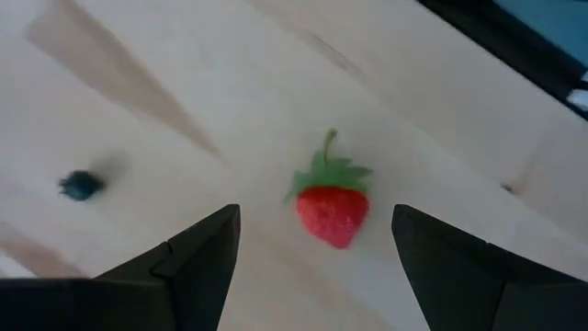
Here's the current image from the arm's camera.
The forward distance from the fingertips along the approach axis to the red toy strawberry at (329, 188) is 0.024 m.
